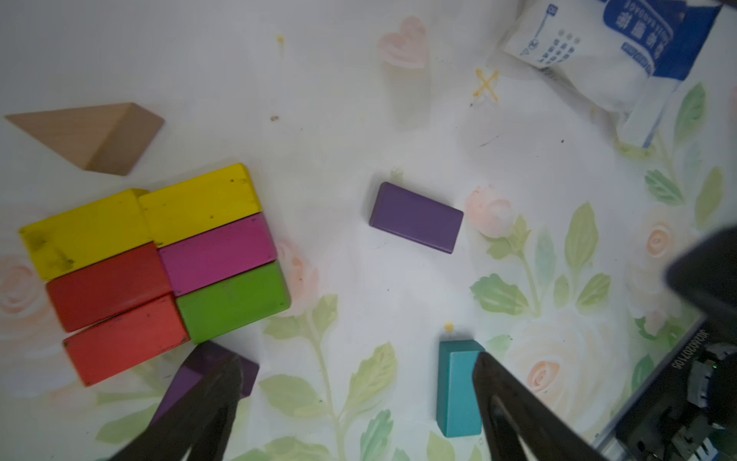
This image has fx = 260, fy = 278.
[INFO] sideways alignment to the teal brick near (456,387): 7 cm to the right.
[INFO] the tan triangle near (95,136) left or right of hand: Left.
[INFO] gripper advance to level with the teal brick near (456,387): 5 cm.
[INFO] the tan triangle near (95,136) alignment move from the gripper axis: 14 cm to the left, 7 cm up.
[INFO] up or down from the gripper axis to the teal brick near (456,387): Down.
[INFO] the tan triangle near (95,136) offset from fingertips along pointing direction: 8 cm.
